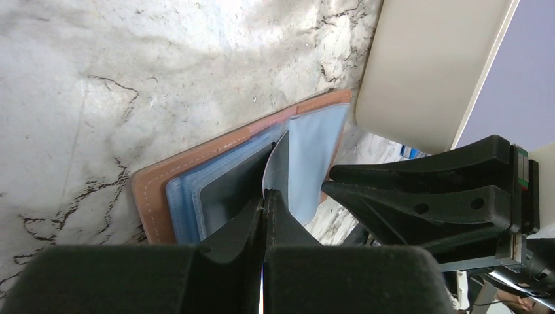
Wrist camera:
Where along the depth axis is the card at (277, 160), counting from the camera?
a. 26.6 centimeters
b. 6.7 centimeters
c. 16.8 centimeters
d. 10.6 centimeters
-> c. 16.8 centimeters
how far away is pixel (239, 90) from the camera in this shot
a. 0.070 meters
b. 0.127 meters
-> b. 0.127 meters
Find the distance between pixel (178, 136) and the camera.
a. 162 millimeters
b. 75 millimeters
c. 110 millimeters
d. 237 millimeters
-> c. 110 millimeters
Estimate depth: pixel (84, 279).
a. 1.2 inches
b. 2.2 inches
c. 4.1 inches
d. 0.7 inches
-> a. 1.2 inches
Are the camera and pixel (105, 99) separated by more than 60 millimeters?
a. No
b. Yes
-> b. Yes
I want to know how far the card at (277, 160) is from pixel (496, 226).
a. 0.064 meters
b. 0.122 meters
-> b. 0.122 meters
